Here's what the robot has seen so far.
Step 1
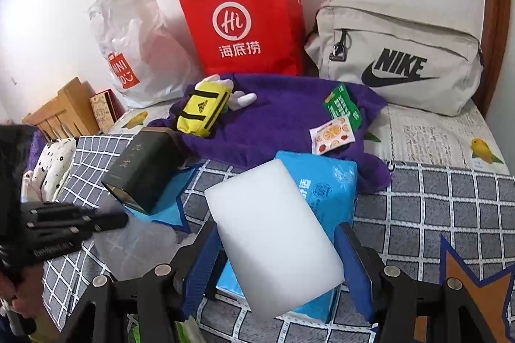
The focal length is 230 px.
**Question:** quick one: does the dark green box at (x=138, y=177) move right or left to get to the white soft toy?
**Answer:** Right

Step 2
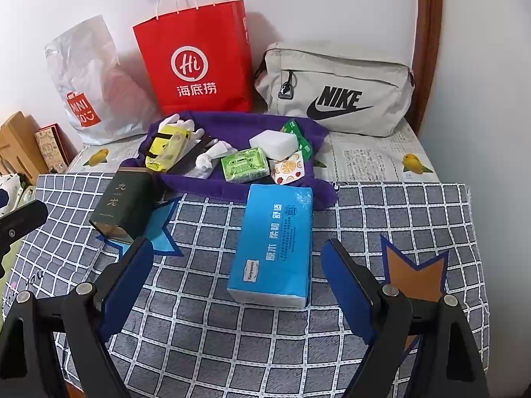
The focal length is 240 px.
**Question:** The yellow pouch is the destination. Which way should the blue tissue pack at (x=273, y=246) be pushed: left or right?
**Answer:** Left

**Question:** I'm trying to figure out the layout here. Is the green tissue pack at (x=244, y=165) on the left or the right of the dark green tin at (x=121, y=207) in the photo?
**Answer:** Right

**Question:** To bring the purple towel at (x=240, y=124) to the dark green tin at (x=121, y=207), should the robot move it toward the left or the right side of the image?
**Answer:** Left

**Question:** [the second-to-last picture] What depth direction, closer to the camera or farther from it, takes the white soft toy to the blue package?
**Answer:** Closer

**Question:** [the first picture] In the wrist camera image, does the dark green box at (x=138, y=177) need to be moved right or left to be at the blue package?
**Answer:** Right

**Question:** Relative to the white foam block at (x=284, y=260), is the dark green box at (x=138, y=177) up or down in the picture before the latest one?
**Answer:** Up

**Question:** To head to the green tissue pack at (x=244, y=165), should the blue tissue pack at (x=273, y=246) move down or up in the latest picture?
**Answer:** Up

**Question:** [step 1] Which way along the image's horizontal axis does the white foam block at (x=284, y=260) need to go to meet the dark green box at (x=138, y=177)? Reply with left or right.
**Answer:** Left

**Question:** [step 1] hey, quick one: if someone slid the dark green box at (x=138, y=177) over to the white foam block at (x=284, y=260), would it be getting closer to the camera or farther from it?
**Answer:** Closer

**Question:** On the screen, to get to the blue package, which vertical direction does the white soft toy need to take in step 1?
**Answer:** Down

